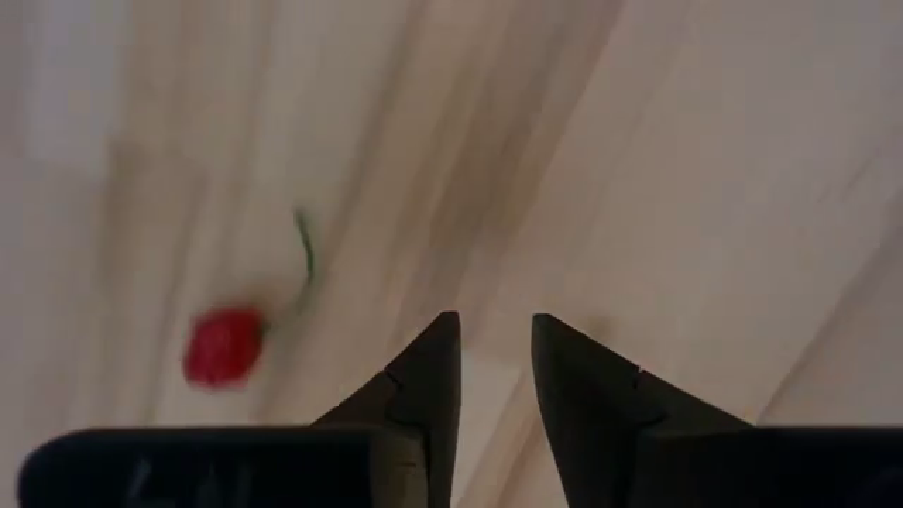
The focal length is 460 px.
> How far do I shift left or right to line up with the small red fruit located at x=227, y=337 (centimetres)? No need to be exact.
Left by 8 cm.
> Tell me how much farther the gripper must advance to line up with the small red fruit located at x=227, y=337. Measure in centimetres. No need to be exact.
~2 cm.
